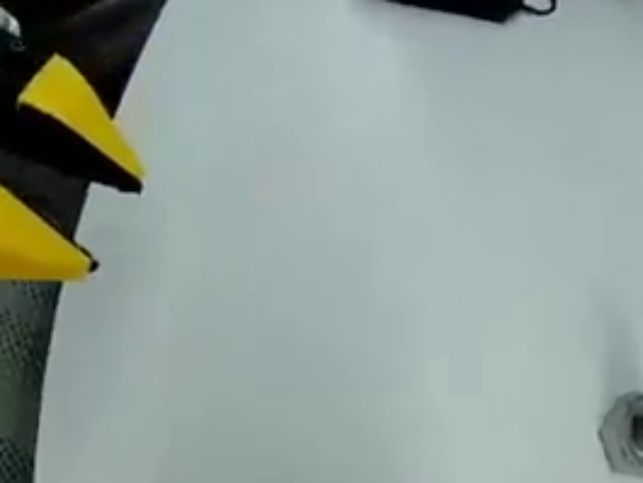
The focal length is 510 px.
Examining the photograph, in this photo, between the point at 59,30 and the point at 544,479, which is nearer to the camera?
the point at 544,479

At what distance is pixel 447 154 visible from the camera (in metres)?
0.235

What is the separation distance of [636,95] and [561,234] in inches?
5.41

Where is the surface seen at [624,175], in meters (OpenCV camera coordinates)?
(0.152, -0.041, 0.228)

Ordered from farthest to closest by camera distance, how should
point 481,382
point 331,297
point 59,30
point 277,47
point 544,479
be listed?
1. point 59,30
2. point 277,47
3. point 331,297
4. point 481,382
5. point 544,479

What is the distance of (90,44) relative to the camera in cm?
61.7

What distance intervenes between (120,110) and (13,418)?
6.77 inches

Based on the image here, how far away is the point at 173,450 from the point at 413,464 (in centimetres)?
8.6

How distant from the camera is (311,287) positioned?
7.85 inches

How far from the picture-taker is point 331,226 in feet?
0.704

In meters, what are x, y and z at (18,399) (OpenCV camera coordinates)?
(-0.135, 0.061, 0.188)

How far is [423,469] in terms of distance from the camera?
15.9cm

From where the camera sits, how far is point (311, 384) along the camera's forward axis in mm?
178

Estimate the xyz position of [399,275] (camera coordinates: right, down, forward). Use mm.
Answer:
(31, 13, 201)

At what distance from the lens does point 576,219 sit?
21.3 centimetres

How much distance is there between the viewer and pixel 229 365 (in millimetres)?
184

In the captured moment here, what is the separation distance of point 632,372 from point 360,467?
11.6cm

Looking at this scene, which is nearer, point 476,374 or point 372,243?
point 476,374

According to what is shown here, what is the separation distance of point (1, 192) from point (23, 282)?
11.1 cm

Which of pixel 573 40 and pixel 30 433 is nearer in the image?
pixel 30 433

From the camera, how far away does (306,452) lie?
164 mm

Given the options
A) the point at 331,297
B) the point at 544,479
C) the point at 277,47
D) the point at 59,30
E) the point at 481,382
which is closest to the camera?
the point at 544,479

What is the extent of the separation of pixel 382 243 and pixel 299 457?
0.300 feet
